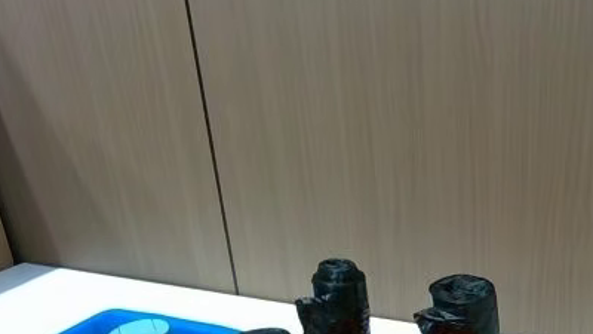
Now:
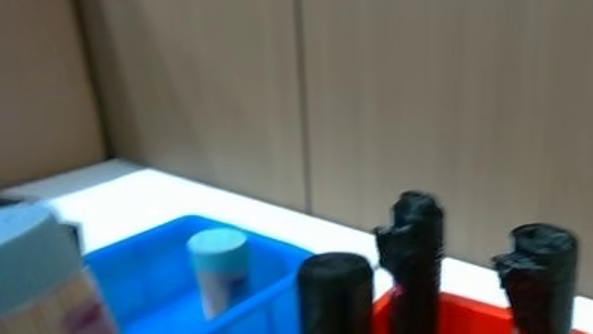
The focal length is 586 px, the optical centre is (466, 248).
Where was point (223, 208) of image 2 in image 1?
[143, 299]
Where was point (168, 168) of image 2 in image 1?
[82, 265]
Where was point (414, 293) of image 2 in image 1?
out of view
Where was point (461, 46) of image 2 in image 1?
[367, 113]
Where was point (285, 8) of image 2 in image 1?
[189, 94]
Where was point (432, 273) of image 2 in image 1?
out of view
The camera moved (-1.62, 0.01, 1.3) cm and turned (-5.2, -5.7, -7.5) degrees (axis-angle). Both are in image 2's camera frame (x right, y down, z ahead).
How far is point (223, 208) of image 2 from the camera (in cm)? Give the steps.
Match in image 1: (143, 299)
Lens distortion: small
With the camera's turn undone = (143, 299) rotated by (5.2, 5.7, 7.5) degrees = (215, 208)
Disparity in x = 215 - 223 = -8 px, too small to triangulate
Estimated depth ≈ 77.8 cm
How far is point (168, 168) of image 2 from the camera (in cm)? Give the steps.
Match in image 1: (82, 265)
Lens distortion: small
With the camera's turn undone = (82, 265) rotated by (5.2, 5.7, 7.5) degrees = (163, 168)
Disparity in x = 163 - 168 = -5 px, too small to triangulate
Estimated depth ≈ 86.0 cm
